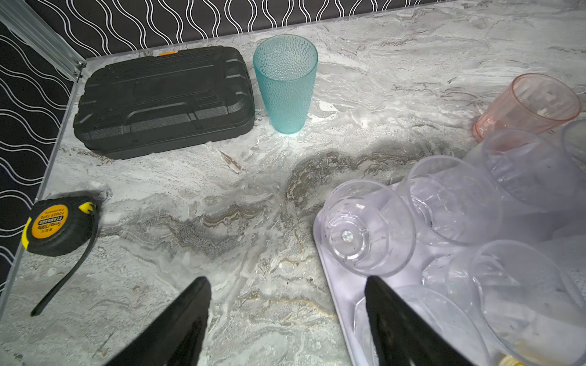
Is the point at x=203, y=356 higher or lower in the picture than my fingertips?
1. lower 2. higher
1
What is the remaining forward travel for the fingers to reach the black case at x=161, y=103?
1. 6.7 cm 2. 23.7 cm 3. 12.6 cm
2
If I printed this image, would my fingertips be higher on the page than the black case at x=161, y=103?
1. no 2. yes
1
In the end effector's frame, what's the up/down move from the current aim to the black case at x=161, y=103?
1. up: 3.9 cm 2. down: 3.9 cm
1
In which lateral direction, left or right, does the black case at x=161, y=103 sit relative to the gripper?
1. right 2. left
2
